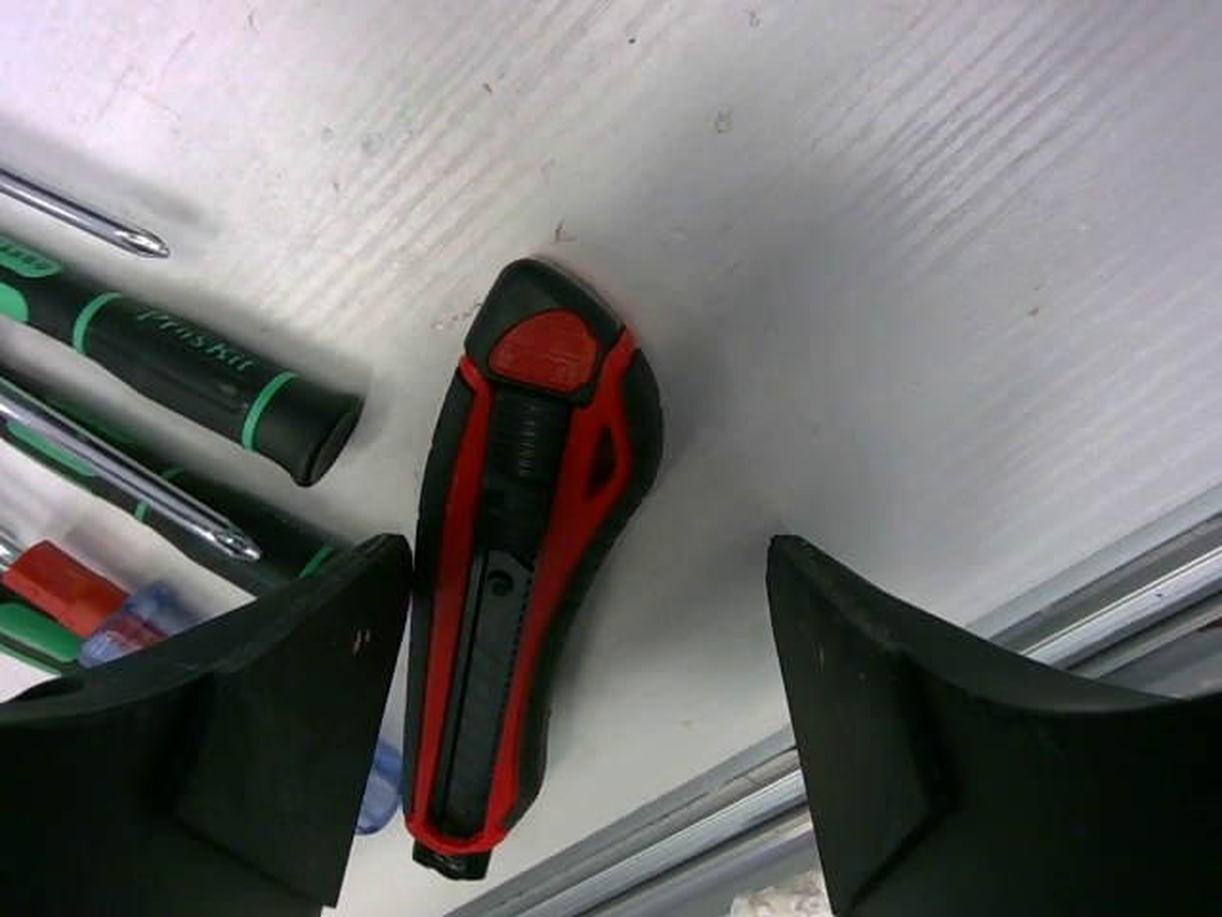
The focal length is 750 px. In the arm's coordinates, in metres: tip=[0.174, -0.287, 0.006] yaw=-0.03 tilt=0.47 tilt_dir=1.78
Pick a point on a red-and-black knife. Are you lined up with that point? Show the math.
Red-and-black knife: pixel (545, 457)
Spot straight below the gripper: (586, 551)
Gap right in the picture ≈ -0.005 m
Gap up in the picture ≈ 0.025 m
Picture right, in the arm's axes = (cos(yaw), sin(yaw)) = (cos(-0.03), sin(-0.03)) = (1.000, -0.030)
Picture up, in the arm's axes = (-sin(yaw), cos(yaw)) = (0.030, 1.000)
Move = gap right × picture right + gap up × picture up = -0.005 × (1.000, -0.030) + 0.025 × (0.030, 1.000) = (-0.004, 0.025) m
New position = tip + move = (0.174, -0.287) + (-0.004, 0.025) = (0.170, -0.262) m
Length of the move = √((-0.004)² + 0.025²) = 0.025 m
Lined up (within 0.02 m)? 0.025 ≥ 0.02, so no
